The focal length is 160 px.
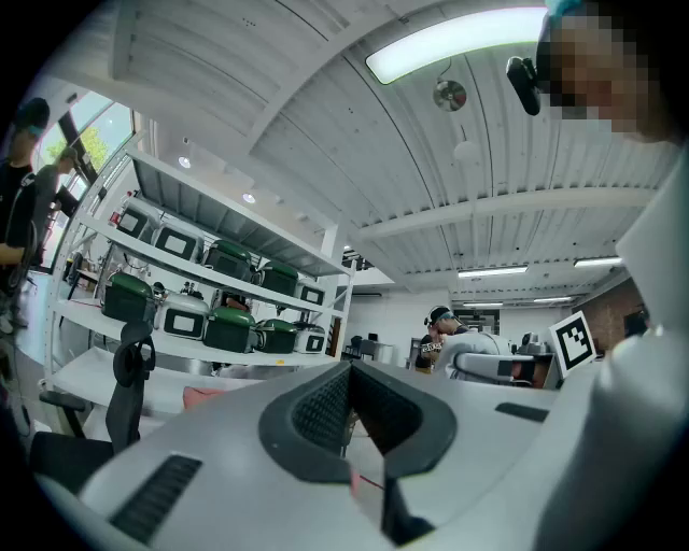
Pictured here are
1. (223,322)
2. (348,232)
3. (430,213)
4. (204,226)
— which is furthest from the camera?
(348,232)

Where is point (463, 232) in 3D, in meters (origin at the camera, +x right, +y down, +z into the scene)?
(1.761, -0.672, 2.128)

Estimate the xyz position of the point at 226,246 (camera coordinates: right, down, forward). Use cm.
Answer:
(-79.4, -19.7, 91.2)

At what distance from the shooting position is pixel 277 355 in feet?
3.327

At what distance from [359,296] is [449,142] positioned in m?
5.082

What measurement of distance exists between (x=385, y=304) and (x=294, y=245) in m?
4.363

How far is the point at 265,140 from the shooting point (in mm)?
1287

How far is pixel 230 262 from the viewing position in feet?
3.045

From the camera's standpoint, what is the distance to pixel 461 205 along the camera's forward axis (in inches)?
63.89

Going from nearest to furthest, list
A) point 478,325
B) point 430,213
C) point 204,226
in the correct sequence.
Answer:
point 204,226
point 430,213
point 478,325

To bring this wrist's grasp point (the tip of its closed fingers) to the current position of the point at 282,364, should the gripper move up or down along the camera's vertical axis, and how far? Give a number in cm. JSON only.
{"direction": "down", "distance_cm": 53.5}

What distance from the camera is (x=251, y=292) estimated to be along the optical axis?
0.874 metres

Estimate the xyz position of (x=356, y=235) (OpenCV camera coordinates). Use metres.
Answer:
(0.144, -0.666, 2.526)

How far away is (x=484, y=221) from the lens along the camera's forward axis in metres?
1.782

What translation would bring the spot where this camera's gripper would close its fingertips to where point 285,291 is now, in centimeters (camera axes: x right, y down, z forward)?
(-46.8, 5.2, 105.0)

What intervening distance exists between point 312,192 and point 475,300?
208.50 inches

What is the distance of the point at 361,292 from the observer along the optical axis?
18.298 feet

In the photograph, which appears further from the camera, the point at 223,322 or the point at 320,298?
the point at 320,298

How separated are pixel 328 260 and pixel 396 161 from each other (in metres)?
1.209

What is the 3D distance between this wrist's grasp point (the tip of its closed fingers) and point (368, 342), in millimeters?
4527

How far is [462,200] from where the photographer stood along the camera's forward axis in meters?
1.619

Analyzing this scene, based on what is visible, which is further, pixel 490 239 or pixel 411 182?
pixel 490 239

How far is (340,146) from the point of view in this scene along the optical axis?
1340mm

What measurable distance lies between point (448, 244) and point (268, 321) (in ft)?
9.320

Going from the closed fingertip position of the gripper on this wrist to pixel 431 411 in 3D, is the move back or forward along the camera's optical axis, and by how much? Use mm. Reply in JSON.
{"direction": "back", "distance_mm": 61}

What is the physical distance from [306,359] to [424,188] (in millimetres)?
2077

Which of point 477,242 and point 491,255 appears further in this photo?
point 491,255
